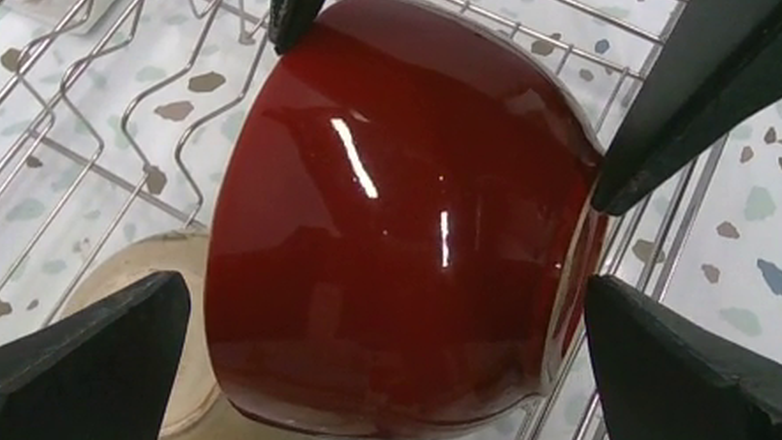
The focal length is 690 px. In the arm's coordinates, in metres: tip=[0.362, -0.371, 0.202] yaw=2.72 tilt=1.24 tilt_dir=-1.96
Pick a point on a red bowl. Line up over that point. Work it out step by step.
Red bowl: at (408, 234)
Spot straight below the gripper: (384, 292)
Error right in the image ≈ 0.008 m
Error up in the image ≈ 0.005 m
Image right, in the arm's axes = (cos(yaw), sin(yaw)) = (cos(2.72), sin(2.72)) = (-0.912, 0.409)
Image up, in the arm's axes = (-sin(yaw), cos(yaw)) = (-0.409, -0.912)
Move = error right × image right + error up × image up = 0.008 × (-0.912, 0.409) + 0.005 × (-0.409, -0.912) = (-0.009, -0.001) m
Target = tip + move = (0.362, -0.371) + (-0.009, -0.001) = (0.353, -0.372) m
Length of the move = √((-0.009)² + (-0.001)²) = 0.009 m
Lined up before moving (within 0.02 m)? 0.009 < 0.02, so yes
